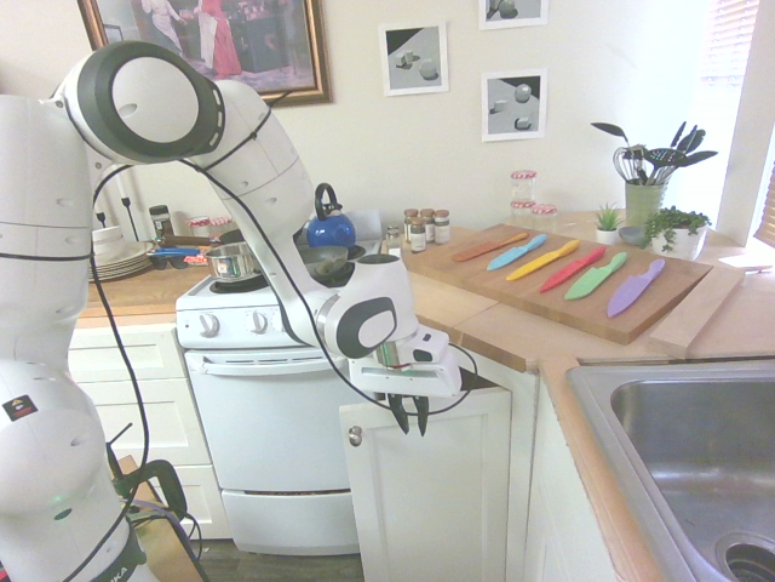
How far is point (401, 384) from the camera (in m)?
0.827
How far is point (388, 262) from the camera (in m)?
0.724
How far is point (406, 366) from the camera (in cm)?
80.9
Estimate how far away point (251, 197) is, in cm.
54.3
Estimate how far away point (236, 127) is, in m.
0.502
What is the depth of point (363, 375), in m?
0.851
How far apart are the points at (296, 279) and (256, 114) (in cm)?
27.6
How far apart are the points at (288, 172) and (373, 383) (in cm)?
43.7
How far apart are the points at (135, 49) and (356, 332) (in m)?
0.414
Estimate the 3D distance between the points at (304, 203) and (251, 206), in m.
0.062
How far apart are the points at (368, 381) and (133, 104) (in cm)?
58.6
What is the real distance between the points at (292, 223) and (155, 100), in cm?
21.2
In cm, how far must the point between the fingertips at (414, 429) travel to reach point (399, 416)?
4.3
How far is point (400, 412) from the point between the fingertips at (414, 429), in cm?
4.9
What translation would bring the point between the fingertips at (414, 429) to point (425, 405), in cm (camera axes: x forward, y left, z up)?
-4.0, -1.7, 5.5
